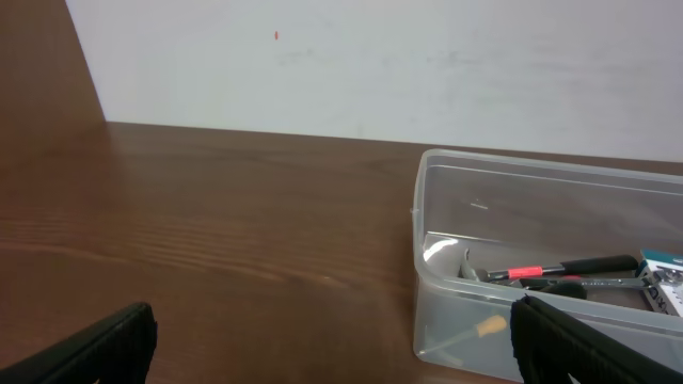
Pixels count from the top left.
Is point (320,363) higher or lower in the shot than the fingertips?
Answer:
lower
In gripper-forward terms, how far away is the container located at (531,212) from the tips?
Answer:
roughly 10 inches
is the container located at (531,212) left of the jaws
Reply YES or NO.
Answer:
NO
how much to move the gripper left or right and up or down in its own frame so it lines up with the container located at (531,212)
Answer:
8 inches right, 4 inches down
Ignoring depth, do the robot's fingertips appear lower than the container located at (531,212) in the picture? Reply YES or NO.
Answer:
YES
